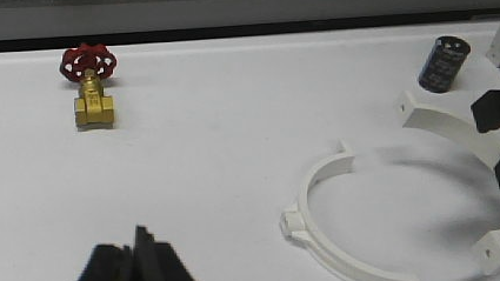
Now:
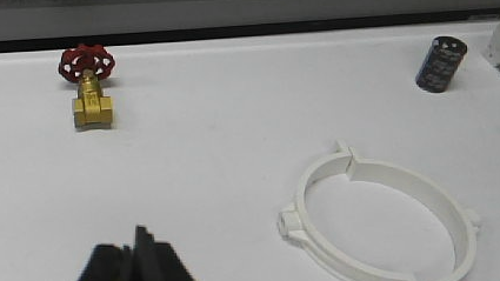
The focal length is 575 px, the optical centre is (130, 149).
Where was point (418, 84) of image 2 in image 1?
[420, 83]
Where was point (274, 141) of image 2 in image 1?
[276, 141]
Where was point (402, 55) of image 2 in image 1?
[405, 55]
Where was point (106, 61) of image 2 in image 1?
[108, 61]
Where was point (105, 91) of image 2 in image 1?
[106, 90]
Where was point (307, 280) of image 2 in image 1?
[309, 280]
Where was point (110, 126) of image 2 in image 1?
[111, 126]
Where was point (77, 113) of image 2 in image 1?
[78, 113]
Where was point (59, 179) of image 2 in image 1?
[60, 178]
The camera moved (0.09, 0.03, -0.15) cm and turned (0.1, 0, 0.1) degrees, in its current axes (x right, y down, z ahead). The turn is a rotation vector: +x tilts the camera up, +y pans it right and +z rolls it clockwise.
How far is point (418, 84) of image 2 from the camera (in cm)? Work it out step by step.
Same point in image 1: (420, 83)
Lens distortion: small
With the camera's turn undone = (420, 83) rotated by (-0.1, 0, -0.1) degrees = (420, 84)
Disparity in x = 420 - 418 = 2 px, too small to triangulate
Depth: about 56.3 cm
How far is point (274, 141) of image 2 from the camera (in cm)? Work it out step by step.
Same point in image 1: (276, 141)
Lens distortion: small
With the camera's turn undone = (276, 141) rotated by (-0.1, 0, -0.1) degrees = (276, 142)
Disparity in x = 276 - 274 = 2 px, too small to triangulate
Depth: about 50.5 cm
